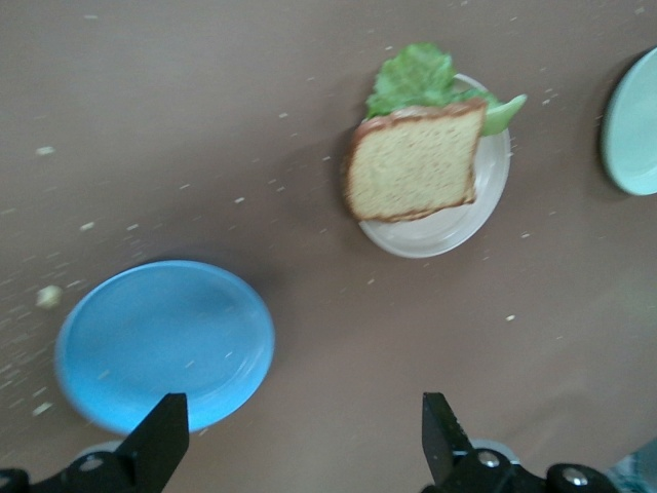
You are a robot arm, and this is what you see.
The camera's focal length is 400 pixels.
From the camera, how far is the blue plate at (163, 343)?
409 mm

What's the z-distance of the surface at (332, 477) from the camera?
558 mm

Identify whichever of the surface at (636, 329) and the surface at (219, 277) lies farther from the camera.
the surface at (636, 329)

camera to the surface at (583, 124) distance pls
511 mm

